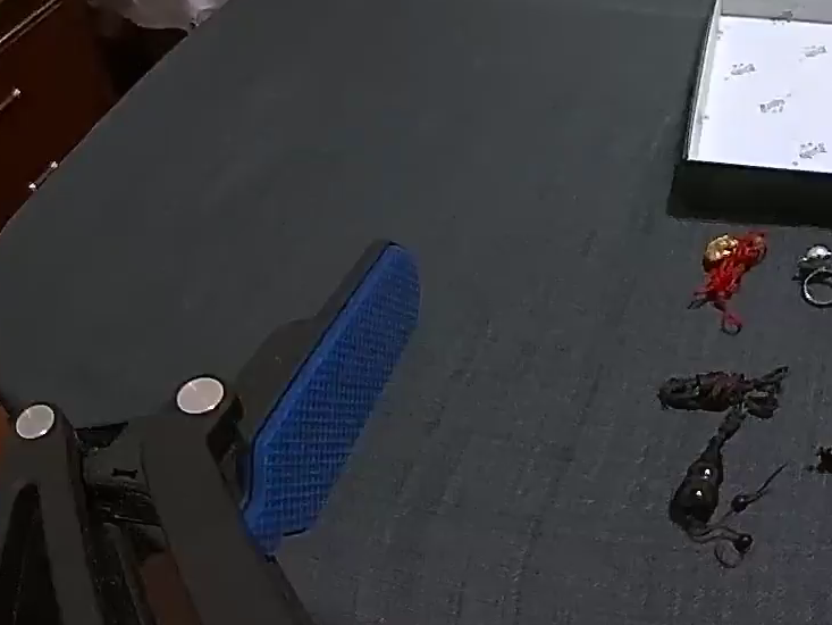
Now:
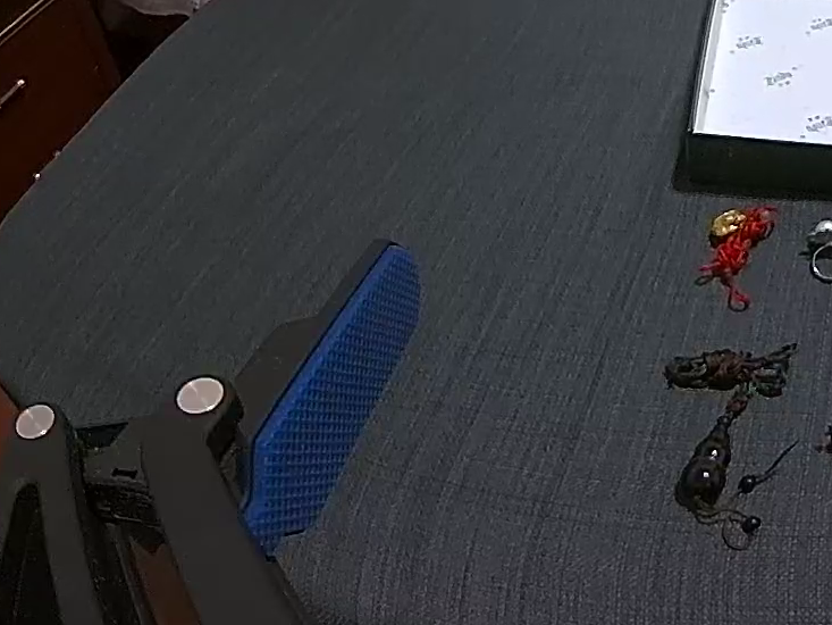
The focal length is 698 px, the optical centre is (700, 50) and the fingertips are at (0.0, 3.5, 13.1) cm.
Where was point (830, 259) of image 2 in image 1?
[821, 284]
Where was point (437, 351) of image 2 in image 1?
[431, 372]
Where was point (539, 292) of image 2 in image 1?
[533, 315]
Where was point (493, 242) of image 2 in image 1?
[488, 264]
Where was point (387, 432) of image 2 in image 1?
[381, 450]
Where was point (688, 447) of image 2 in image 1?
[681, 467]
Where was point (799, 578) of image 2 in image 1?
[789, 596]
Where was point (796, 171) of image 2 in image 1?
[788, 197]
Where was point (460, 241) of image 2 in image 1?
[455, 261]
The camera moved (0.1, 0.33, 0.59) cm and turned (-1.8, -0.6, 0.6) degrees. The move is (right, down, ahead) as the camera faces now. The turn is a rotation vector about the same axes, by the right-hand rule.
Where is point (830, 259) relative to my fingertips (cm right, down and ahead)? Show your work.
Match in image 1: (821, 284)
Lens distortion: small
Corrected for the turn = (821, 284) rotated by (1.8, 0.6, -0.6) degrees = (830, 259)
Disparity in x = 830 − 830 = 0 px, too small to triangulate
Depth by eye ≈ 32.6 cm
Right of the camera ≈ 6.4 cm
Down from the camera ≈ 10.2 cm
From the fingertips = (right, down, depth) − fingertips = (6.4, 10.2, 32.6) − (0.0, 3.5, 13.1) = (6.4, 6.7, 19.5) cm
Between the fingers? no
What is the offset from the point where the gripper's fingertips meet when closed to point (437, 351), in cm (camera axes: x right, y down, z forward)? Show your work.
Match in image 1: (431, 372)
Lens distortion: too large to triangulate
Depth by eye ≈ 27.6 cm
Right of the camera ≈ -11.8 cm
Down from the camera ≈ 13.5 cm
From the fingertips = (right, down, depth) − fingertips = (-11.8, 13.5, 27.6) − (0.0, 3.5, 13.1) = (-11.8, 10.0, 14.5) cm
Between the fingers? no
